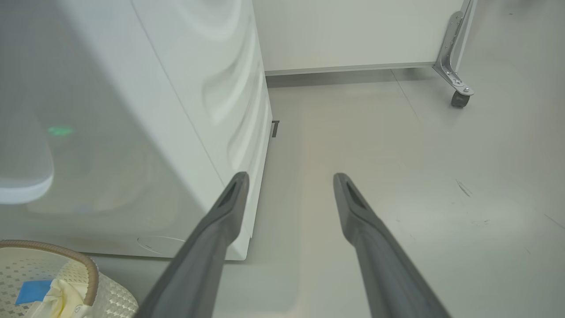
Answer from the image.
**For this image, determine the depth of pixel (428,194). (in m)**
0.48 m.

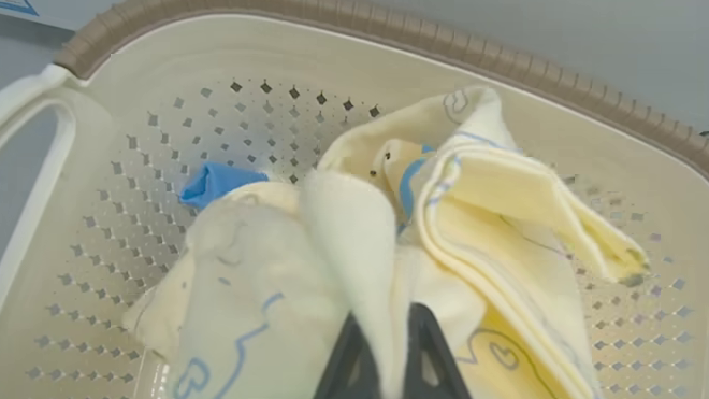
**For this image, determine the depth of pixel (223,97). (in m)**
0.21 m.

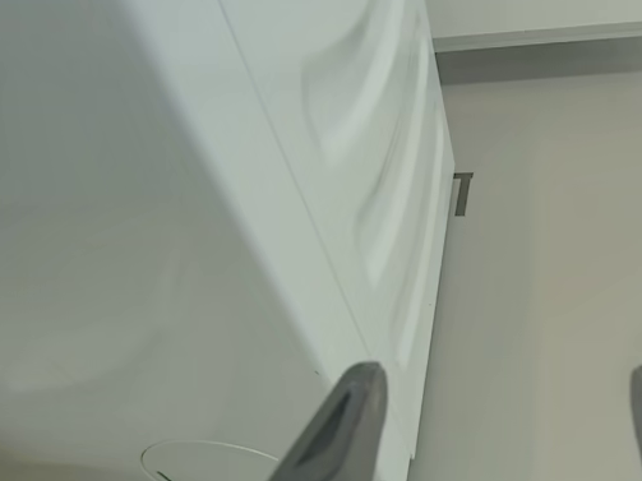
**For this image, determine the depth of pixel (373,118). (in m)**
0.47 m.

